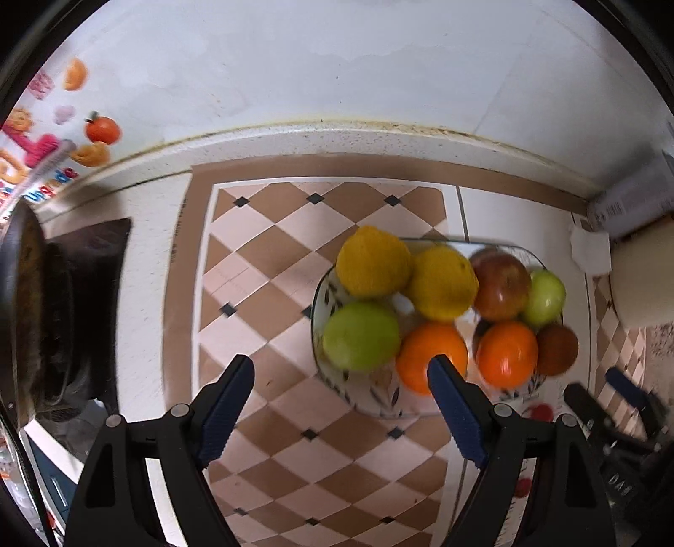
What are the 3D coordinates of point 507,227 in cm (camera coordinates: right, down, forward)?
(20.7, -7.2, 26.4)

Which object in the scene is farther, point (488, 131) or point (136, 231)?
point (136, 231)

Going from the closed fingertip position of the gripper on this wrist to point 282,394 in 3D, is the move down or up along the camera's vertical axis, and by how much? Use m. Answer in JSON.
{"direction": "down", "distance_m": 0.069}

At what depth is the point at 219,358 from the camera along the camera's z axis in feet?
0.77

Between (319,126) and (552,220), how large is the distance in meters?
0.34

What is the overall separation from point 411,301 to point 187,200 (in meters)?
0.28

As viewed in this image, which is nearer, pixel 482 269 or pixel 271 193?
pixel 482 269

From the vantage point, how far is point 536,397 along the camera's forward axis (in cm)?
22.5

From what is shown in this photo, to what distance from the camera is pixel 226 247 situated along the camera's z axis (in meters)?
0.26

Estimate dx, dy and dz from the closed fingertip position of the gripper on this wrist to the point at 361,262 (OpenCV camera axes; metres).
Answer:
(0.015, -0.052, 0.051)

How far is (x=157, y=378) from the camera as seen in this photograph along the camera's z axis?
0.23 m

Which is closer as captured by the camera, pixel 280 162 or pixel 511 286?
pixel 511 286

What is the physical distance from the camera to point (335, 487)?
0.21 meters

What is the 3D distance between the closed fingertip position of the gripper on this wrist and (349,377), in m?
0.10

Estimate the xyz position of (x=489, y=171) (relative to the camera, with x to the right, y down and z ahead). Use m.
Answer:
(0.200, -0.154, 0.279)

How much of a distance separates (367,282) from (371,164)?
166 millimetres

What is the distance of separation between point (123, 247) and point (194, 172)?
0.14 metres

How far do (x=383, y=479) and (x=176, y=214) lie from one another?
383 millimetres

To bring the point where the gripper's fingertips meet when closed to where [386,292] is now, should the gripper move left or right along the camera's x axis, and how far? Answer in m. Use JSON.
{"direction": "right", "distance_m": 0.035}

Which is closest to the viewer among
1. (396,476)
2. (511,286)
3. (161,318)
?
(511,286)

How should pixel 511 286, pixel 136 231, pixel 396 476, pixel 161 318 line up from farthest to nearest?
pixel 136 231 → pixel 161 318 → pixel 396 476 → pixel 511 286

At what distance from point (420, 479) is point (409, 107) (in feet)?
1.28

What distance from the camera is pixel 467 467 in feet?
0.69

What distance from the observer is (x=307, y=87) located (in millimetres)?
190

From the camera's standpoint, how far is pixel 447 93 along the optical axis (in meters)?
0.18

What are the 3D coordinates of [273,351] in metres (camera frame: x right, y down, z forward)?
(-0.063, 0.062, 0.236)

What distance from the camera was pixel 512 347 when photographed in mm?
182
